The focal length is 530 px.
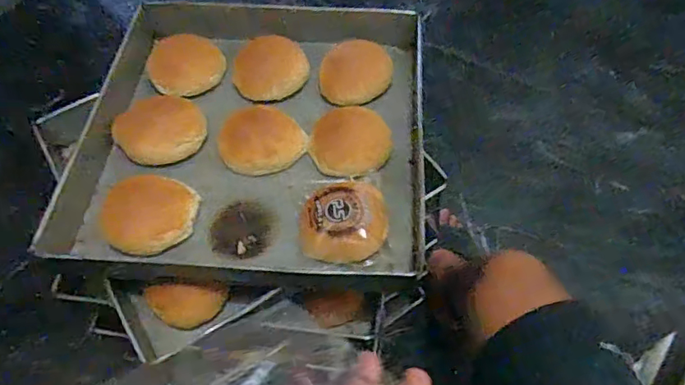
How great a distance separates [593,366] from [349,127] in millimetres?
376

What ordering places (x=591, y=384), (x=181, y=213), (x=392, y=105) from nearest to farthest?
(x=591, y=384) < (x=181, y=213) < (x=392, y=105)

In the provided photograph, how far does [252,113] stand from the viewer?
64.7 centimetres

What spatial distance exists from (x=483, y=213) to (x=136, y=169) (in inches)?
17.68

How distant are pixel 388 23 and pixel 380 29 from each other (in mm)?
13

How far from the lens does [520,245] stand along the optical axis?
668mm

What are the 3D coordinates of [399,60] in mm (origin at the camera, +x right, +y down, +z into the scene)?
(80, -185, 737)

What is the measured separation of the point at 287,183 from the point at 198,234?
122mm

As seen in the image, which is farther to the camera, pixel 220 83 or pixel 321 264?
pixel 220 83

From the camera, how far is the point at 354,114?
663 millimetres

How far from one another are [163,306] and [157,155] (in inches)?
7.31

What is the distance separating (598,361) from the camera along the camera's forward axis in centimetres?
52.4

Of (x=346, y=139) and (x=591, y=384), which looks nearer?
(x=591, y=384)

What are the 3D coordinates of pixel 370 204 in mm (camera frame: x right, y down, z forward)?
(32, 14, 595)

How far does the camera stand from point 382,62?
0.736m

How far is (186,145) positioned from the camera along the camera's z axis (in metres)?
0.668

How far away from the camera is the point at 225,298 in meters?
0.611

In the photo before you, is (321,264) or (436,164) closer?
(321,264)

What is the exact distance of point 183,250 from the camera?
0.601m

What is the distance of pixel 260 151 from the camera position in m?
0.645

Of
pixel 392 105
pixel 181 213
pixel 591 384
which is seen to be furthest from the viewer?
pixel 392 105

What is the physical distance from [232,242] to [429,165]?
0.863 ft

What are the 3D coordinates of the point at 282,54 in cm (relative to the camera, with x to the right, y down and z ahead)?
(-8.6, -19.6, 75.1)
